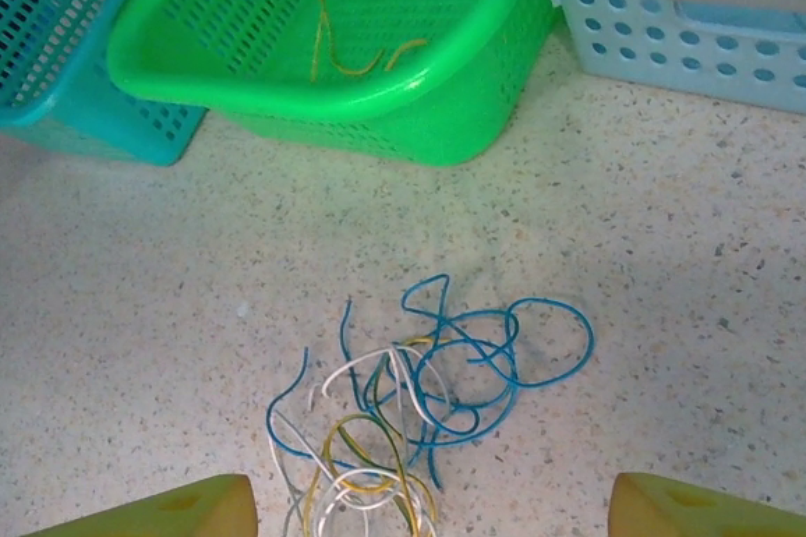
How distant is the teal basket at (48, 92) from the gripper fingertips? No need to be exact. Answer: 34 cm
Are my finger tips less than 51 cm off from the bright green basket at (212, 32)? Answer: yes
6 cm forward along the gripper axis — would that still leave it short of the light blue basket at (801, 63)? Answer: yes
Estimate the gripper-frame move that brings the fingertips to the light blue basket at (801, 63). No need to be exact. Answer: right 14 cm, then up 6 cm, then forward 15 cm
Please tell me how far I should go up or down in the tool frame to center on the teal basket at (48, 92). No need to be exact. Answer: up 4 cm
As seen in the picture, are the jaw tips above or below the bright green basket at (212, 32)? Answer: below
